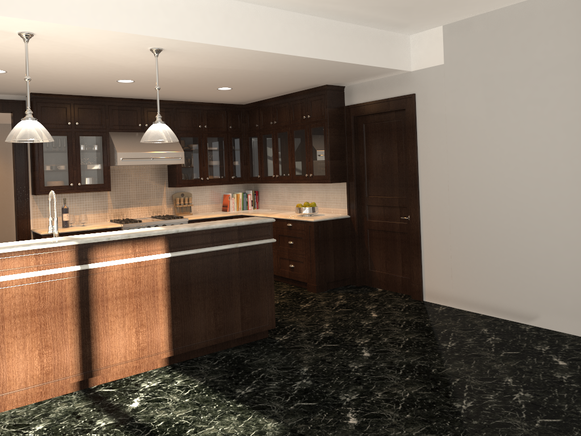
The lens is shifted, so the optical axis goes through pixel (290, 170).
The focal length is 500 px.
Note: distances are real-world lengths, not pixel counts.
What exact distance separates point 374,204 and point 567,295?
2.44m

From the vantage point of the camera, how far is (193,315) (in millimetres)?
4085

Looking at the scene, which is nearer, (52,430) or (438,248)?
(52,430)

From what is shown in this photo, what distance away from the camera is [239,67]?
16.8 ft

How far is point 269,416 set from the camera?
3.11 meters

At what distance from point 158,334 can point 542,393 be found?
276 centimetres

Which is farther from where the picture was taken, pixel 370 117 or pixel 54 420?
pixel 370 117

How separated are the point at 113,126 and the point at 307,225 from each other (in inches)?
115

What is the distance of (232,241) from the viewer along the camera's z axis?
14.1 feet

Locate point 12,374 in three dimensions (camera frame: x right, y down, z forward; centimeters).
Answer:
(-183, 134, 330)

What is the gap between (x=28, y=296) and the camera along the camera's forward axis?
3.36m

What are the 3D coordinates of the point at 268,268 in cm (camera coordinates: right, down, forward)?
(-20, 89, 453)

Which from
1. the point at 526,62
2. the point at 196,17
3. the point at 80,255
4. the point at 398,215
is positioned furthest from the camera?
the point at 398,215

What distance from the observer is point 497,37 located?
15.9 ft

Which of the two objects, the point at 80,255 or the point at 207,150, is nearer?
the point at 80,255

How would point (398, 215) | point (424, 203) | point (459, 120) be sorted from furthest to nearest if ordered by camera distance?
1. point (398, 215)
2. point (424, 203)
3. point (459, 120)

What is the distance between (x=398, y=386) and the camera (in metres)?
3.47

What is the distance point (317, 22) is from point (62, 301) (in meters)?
3.28

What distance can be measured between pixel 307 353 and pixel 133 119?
4.20 metres

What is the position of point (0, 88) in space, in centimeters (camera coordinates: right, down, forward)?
(-334, -94, 577)

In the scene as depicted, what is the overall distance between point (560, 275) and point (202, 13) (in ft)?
12.6

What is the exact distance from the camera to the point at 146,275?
3853 mm

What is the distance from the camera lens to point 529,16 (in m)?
4.58
